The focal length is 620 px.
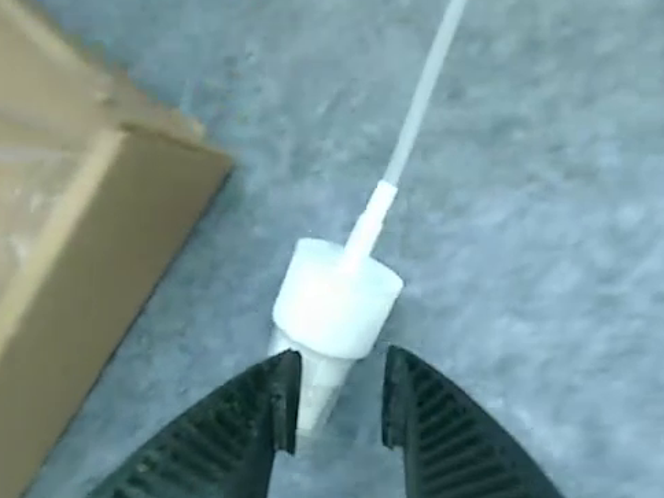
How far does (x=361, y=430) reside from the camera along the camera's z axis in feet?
0.448

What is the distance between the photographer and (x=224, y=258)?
0.486ft

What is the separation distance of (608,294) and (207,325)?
0.090 m

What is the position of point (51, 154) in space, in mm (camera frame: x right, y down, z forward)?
(-72, -24, 163)

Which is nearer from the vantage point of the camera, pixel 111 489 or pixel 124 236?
pixel 111 489

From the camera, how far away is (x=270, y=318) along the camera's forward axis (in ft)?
0.472

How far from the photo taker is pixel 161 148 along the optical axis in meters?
0.116

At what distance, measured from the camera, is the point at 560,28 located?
121 mm

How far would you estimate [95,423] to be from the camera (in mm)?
161

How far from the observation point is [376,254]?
5.30 inches

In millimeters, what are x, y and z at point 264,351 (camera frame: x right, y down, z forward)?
(-16, 24, 145)

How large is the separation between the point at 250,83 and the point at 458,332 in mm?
74

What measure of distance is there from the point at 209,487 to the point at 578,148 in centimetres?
9.0

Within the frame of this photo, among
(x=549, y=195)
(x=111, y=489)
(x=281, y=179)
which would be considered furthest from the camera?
(x=281, y=179)

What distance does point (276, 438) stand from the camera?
109 millimetres

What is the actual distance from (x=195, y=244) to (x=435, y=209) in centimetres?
5.9

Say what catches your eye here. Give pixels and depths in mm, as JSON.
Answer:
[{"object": "box wall", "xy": [19, 321], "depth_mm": 114}]

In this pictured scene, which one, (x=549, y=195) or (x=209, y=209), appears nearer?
(x=549, y=195)
